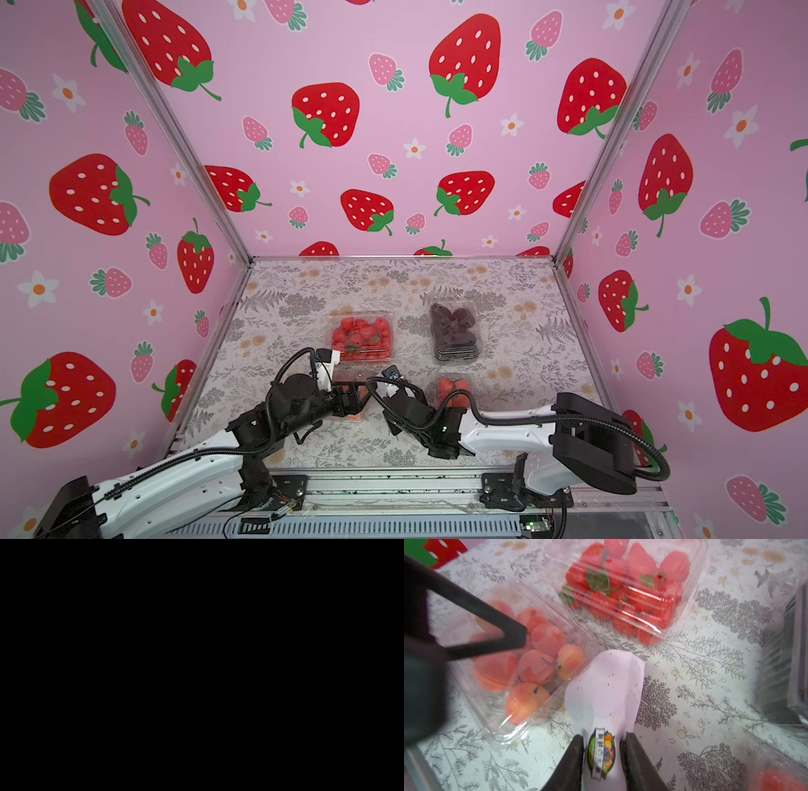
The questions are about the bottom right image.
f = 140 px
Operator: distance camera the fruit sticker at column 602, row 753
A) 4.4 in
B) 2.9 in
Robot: B) 2.9 in
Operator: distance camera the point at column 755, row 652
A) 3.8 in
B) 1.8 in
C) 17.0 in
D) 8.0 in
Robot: D) 8.0 in
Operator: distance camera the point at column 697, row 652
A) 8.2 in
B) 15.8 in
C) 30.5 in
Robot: A) 8.2 in
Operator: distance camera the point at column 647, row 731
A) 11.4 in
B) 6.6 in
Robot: B) 6.6 in
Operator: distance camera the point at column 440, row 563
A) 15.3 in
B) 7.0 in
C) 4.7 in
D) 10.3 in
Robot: A) 15.3 in
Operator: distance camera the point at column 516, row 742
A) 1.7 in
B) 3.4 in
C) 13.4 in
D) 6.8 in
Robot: D) 6.8 in
